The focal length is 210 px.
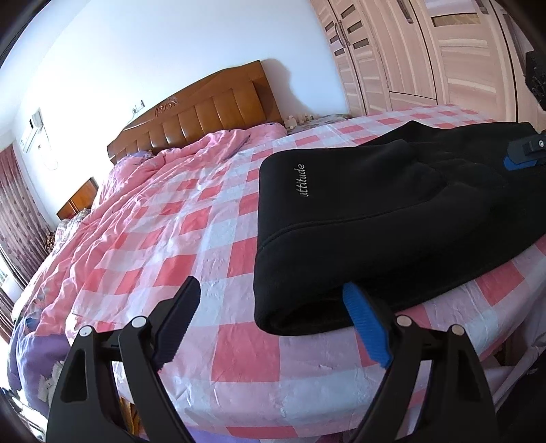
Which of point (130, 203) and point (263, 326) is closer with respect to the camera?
point (263, 326)

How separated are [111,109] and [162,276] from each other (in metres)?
2.305

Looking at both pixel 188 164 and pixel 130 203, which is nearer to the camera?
pixel 130 203

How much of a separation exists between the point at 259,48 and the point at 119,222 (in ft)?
5.426

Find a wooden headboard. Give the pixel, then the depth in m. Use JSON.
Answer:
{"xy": [201, 112], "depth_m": 1.468}

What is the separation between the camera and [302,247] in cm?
12.6

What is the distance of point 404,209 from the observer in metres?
0.125

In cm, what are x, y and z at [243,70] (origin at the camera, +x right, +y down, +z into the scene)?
(-22.3, -122.4, 133.4)

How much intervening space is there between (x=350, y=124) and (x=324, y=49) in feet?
4.771

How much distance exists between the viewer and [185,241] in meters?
0.297

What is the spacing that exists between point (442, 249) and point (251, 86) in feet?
5.548

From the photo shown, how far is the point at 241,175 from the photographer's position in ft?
1.393

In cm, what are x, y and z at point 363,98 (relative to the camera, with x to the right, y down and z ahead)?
(65.0, -88.4, 119.3)

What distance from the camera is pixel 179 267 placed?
25.2cm

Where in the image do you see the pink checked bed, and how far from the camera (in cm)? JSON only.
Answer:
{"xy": [163, 245], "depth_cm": 31.3}

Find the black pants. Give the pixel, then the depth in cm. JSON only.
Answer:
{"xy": [392, 222], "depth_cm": 11.9}

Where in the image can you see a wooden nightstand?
(77, 201)

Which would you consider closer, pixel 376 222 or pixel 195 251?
pixel 376 222

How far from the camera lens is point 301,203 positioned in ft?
0.543

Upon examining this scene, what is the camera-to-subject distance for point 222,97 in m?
1.415

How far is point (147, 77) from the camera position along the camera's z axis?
4.364ft

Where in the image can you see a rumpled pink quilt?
[184, 163]
